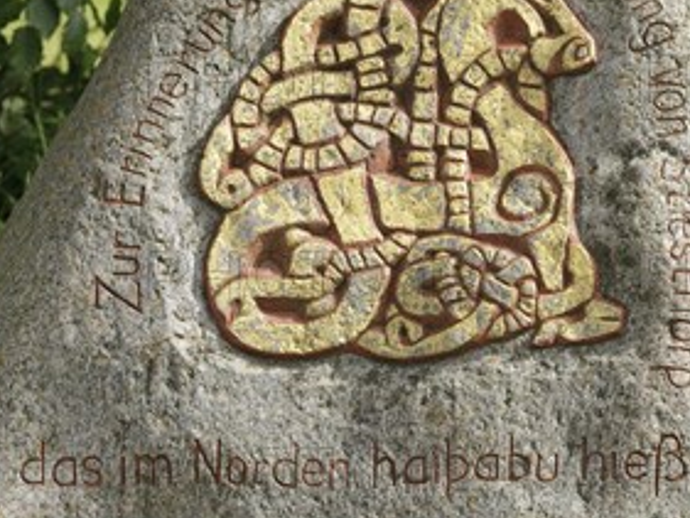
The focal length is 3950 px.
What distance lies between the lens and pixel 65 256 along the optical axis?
16.1 feet

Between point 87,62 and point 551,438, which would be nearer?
point 551,438

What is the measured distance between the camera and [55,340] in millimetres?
4884

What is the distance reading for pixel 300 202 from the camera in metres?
4.95

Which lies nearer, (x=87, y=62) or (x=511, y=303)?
(x=511, y=303)

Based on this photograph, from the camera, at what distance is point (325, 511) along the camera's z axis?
4.85 meters

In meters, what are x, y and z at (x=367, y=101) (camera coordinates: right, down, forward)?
(0.03, -0.20, 4.98)

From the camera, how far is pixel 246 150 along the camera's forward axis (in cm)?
494

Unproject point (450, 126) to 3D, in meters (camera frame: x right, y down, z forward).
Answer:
(0.13, -0.17, 4.95)

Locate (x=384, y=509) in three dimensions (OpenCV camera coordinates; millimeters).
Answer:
(48, 307, 4845)

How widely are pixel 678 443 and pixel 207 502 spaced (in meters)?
0.58

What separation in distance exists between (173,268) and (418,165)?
333mm

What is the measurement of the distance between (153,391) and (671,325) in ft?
2.11

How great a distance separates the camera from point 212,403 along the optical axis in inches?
191

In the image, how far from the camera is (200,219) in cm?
494

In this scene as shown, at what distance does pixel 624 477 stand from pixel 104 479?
0.64 metres

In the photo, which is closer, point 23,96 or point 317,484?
point 317,484

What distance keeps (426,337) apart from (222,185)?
319mm

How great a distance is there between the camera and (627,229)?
16.0 ft

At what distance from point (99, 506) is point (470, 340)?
0.50 m

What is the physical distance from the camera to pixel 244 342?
4881 millimetres
